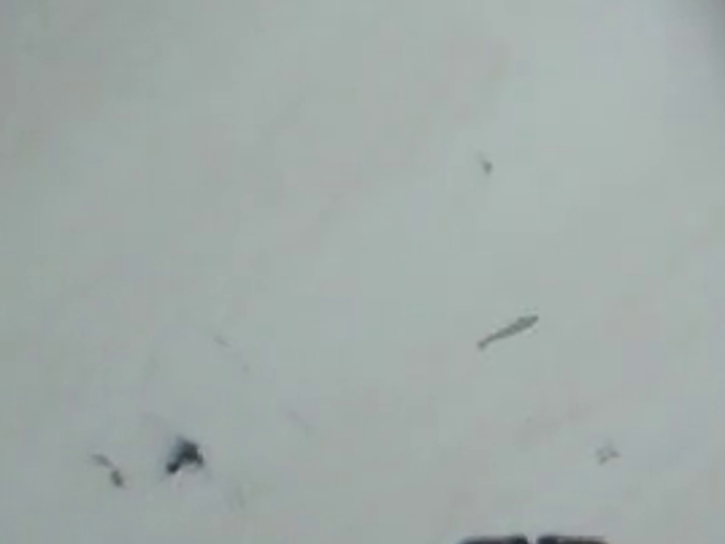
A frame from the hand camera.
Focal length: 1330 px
pixel (723, 464) range from camera: 26 cm
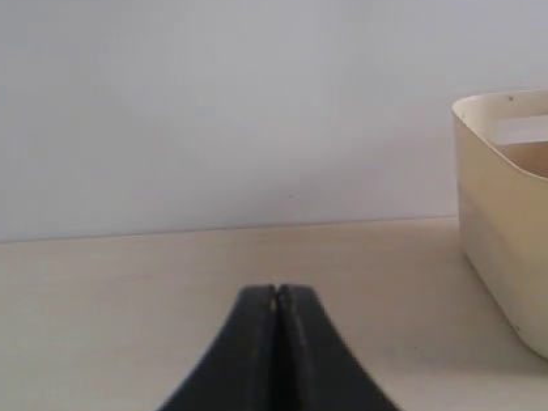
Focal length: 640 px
pixel (177, 136) range from camera: 67 cm
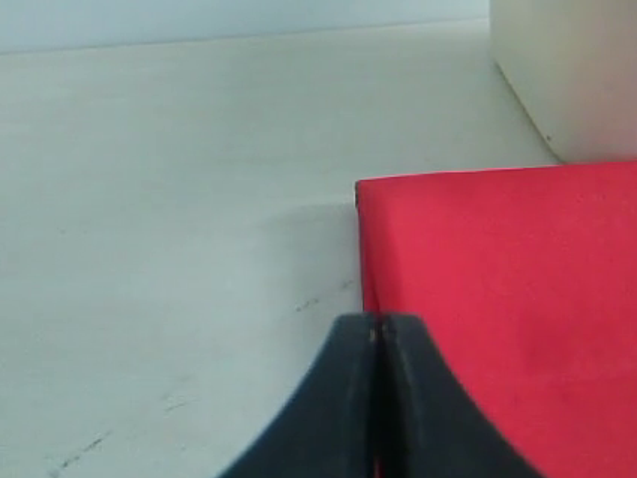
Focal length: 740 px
pixel (430, 408) range from camera: 9 cm
